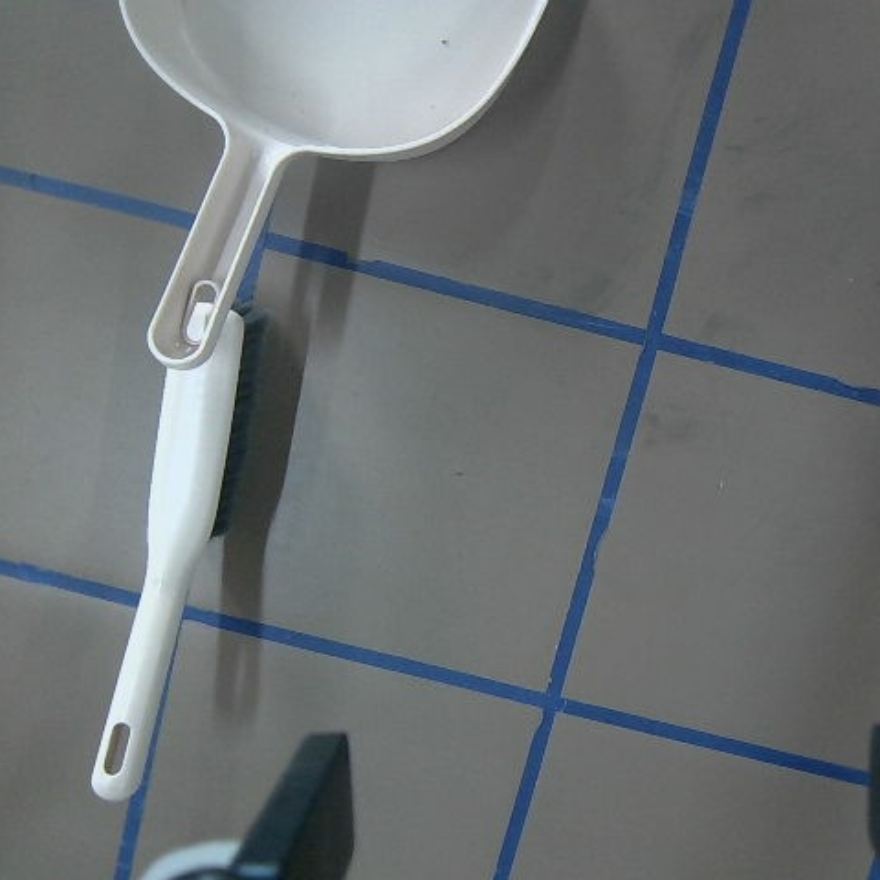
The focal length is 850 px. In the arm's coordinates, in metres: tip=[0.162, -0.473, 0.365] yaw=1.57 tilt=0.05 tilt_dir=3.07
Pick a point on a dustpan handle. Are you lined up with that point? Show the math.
Dustpan handle: at (231, 215)
Where the gripper would land: (562, 495)
Error right in the image ≈ -0.169 m
Error up in the image ≈ 0.160 m
Image right, in the arm's axes = (cos(yaw), sin(yaw)) = (cos(1.57), sin(1.57)) = (0.001, 1.000)
Image up, in the arm's axes = (-sin(yaw), cos(yaw)) = (-1.000, 0.001)
Move = error right * image right + error up * image up = -0.169 * (0.001, 1.000) + 0.160 * (-1.000, 0.001) = (-0.160, -0.169) m
New position = tip + move = (0.162, -0.473) + (-0.160, -0.169) = (0.002, -0.642) m
Distance to move = sqrt((-0.160)^2 + (-0.169)^2) = 0.233 m
Lined up (within 0.02 m)? 0.233 >= 0.02, so no
